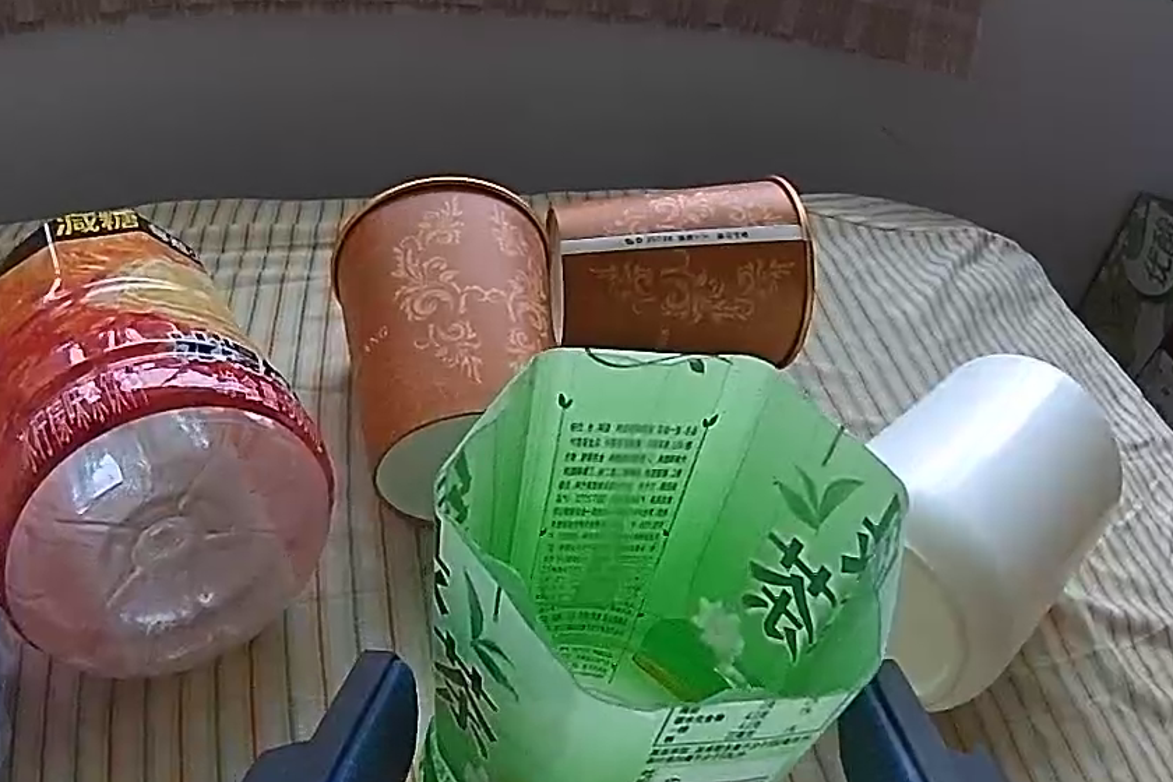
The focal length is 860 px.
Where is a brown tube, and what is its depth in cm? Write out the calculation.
Pixel: (436, 267)
Endpoints: (352, 362), (550, 326)
Size in the image = √((550 − 352)² + (362 − 326)²) = 201 px
True size ≈ 5.6 cm
Depth = focal length × true size ÷ size in the image = 860 × 5.6 ÷ 201 = 24.0 cm
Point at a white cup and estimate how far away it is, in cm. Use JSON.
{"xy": [1010, 462], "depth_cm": 20.6}
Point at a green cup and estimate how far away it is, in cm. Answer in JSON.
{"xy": [669, 550], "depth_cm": 14.3}
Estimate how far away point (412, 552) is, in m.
0.235
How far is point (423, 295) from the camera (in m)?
0.225
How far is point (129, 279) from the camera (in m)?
0.175
